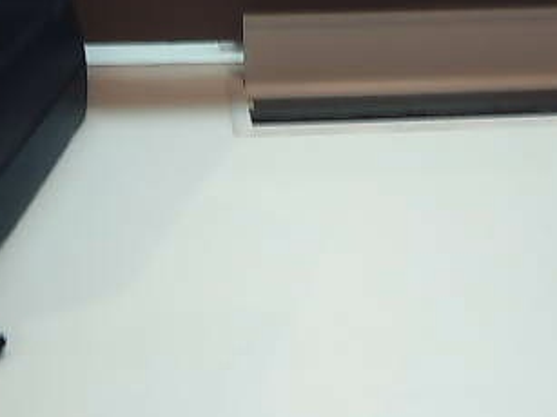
Can you tell how far the spot at pixel (95, 158) is from the camera?
A: 10 inches B: 22 inches
B: 22 inches
need distance the spot at pixel (374, 218) to the spot at pixel (470, 4)
A: 7 inches B: 12 inches
B: 12 inches
The spot at pixel (470, 4) — depth?
A: 124 inches B: 28 inches C: 59 inches
B: 28 inches
For this photo, is the spot at pixel (390, 198) or the spot at pixel (93, 396) closer to the camera?
A: the spot at pixel (93, 396) B: the spot at pixel (390, 198)
A: the spot at pixel (93, 396)
How far back from the lens is the spot at pixel (369, 354)?
A: 8 inches B: 15 inches C: 54 inches D: 28 inches
B: 15 inches
What distance separates the spot at pixel (374, 218) from the camera?
A: 19 inches B: 14 inches C: 28 inches D: 9 inches
A: 19 inches
